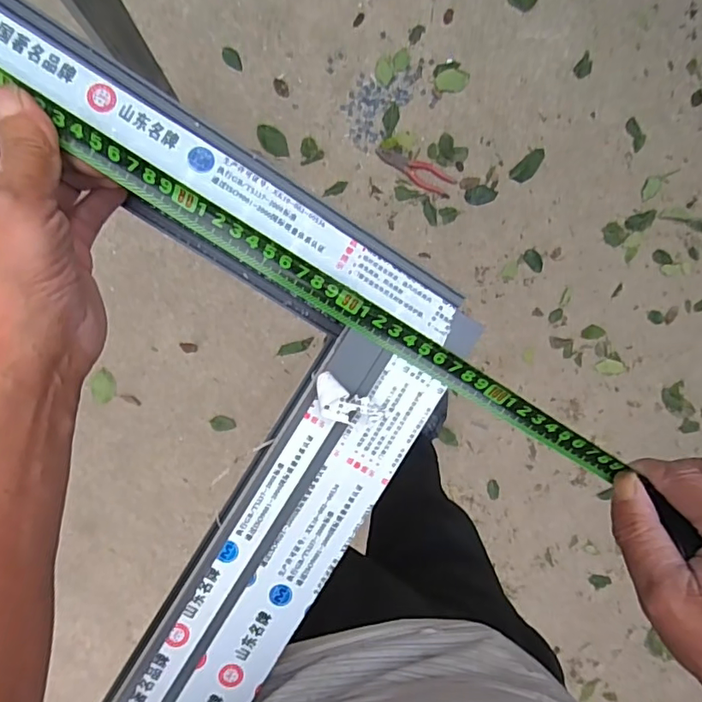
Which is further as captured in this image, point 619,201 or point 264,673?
point 619,201

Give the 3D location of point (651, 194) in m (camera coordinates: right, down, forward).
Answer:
(0.749, -0.389, 1.309)

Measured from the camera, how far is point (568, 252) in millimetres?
1299

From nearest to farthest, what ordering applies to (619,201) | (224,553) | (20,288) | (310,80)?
(20,288) → (224,553) → (310,80) → (619,201)

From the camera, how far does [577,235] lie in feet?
4.257

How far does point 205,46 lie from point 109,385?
2.509 feet

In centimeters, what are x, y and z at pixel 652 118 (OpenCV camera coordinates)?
(73.4, -56.6, 128.0)

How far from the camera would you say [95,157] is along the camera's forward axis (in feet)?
0.873

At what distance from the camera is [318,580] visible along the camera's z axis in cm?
30.0

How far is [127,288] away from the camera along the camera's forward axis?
3.815ft

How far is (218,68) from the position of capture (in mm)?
1131

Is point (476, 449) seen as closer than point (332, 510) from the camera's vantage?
No

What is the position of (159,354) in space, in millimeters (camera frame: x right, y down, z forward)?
(-431, 9, 1184)

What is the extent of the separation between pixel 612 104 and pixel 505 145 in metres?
0.288

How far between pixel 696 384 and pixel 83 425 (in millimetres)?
1534

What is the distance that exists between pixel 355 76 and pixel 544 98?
0.453m

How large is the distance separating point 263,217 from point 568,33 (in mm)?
1276

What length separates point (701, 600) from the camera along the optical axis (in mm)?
257

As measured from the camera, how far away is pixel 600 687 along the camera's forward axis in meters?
1.428

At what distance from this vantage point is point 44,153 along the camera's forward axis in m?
0.249

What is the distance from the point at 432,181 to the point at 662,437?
0.917 metres

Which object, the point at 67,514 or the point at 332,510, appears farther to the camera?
the point at 67,514

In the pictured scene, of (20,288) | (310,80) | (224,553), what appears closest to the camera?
(20,288)
